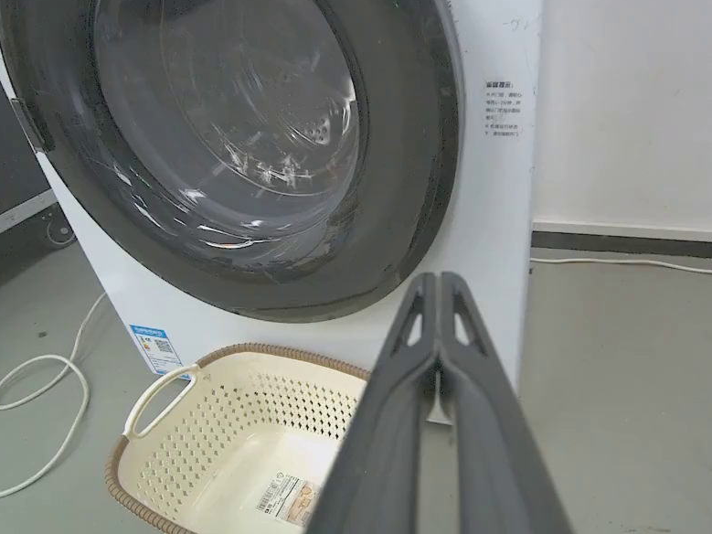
The camera depth at the surface at 177,345 is 75 cm.
From the look of it, the surface at 311,164 is 51 cm from the camera.
Between the surface at 115,129 and the surface at 196,423, the nearer to the camera turns out to be the surface at 115,129.
The distance from the camera to the surface at 50,325 comes out to 107 cm.
